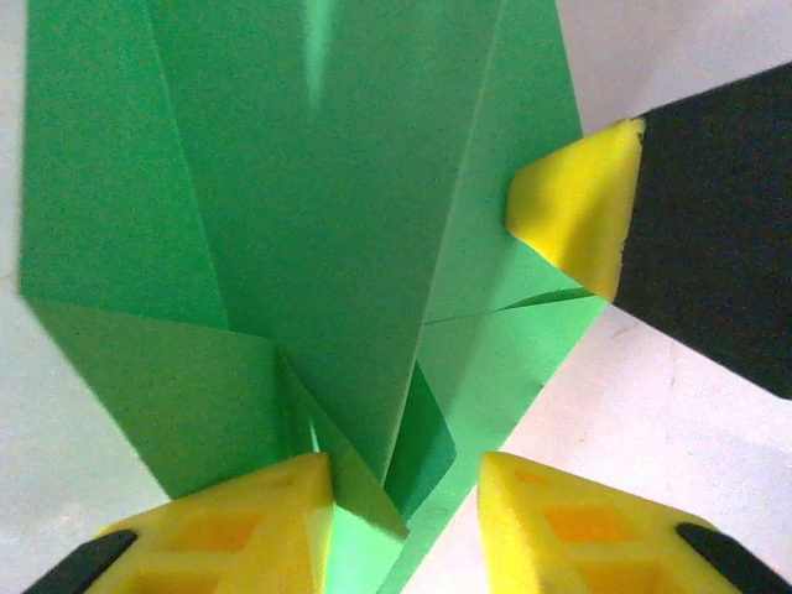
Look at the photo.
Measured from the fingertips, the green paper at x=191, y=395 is 0.04 metres away.
